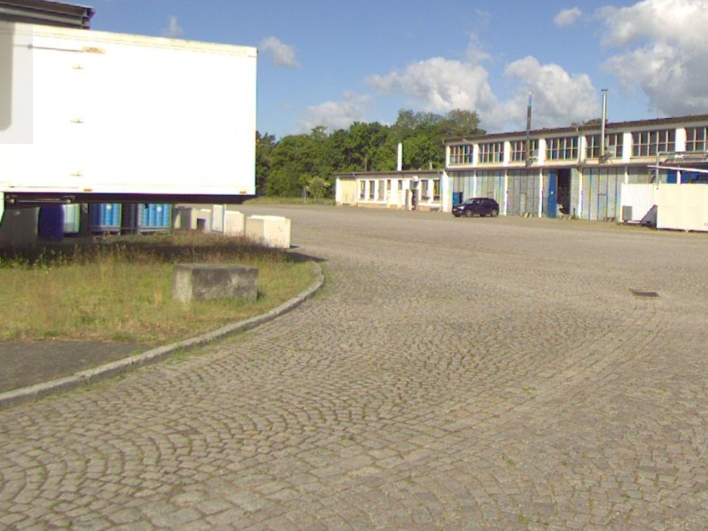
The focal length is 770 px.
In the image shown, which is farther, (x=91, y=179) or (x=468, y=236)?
(x=468, y=236)

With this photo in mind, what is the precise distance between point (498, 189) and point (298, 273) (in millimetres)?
60431

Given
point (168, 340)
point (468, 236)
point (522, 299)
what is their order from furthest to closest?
1. point (468, 236)
2. point (522, 299)
3. point (168, 340)

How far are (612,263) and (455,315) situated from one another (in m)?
9.78

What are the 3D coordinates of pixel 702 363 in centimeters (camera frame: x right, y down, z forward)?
(336, 90, 729)

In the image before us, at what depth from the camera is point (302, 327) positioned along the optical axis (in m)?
8.94

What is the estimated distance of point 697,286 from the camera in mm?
13983

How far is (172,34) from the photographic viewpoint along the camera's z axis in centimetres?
1272

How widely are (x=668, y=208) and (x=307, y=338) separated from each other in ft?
134

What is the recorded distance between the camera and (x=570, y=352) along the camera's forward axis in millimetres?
7912

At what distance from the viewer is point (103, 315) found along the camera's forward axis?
8.51 meters

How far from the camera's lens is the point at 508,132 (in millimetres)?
69567

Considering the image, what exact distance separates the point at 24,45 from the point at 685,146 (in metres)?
48.9

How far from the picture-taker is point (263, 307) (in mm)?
10158

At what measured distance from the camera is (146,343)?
24.8ft

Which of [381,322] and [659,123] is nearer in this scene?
[381,322]

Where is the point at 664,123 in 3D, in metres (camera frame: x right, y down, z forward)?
(22.37, -9.78, 53.60)

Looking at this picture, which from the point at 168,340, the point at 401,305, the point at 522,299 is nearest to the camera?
the point at 168,340

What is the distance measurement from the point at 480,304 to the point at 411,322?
2.12 m

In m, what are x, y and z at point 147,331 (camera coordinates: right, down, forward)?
(-2.05, 0.63, 8.00)

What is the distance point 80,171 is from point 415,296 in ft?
18.2

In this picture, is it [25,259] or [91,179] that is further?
[25,259]

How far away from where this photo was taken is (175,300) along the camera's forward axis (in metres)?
9.51
